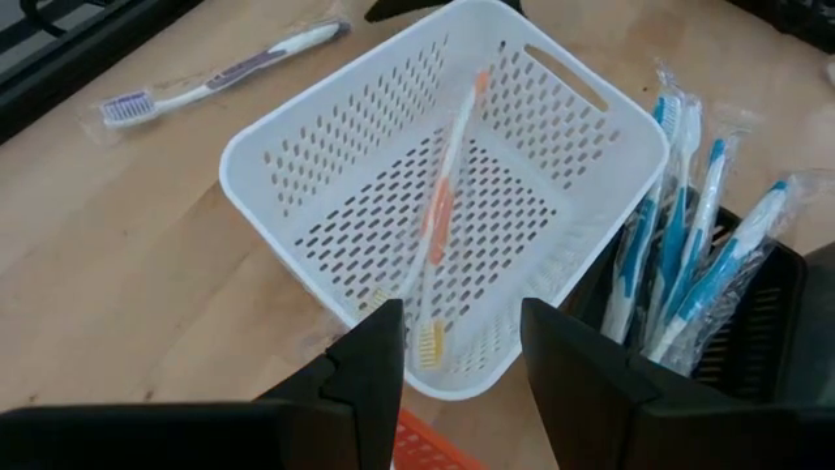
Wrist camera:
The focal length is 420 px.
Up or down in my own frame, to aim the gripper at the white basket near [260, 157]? Up.
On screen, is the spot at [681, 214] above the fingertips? Yes.
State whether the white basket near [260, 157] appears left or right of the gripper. Left.
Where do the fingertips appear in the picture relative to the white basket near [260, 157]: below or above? Below.
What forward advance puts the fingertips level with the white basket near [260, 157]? Around 97 millimetres.
